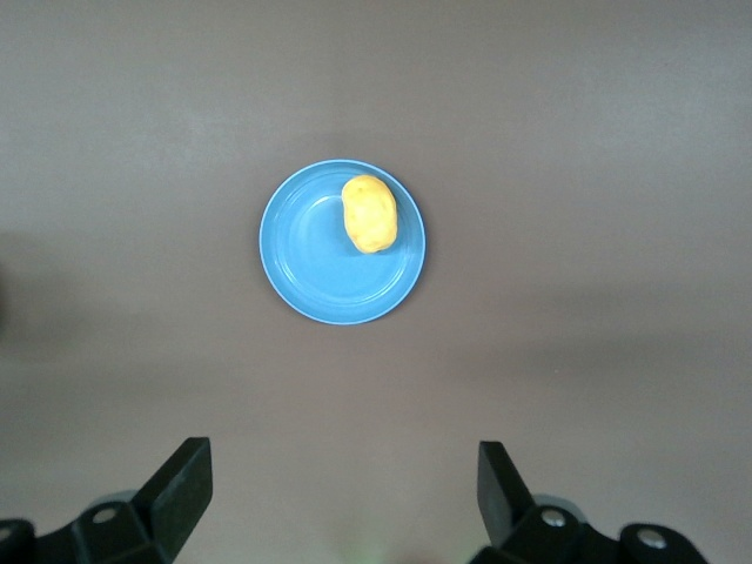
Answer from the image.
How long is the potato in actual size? I'd put the potato at 90 millimetres.
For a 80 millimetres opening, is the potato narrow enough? yes
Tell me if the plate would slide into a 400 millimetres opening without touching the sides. yes
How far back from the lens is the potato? Maybe 508 millimetres.
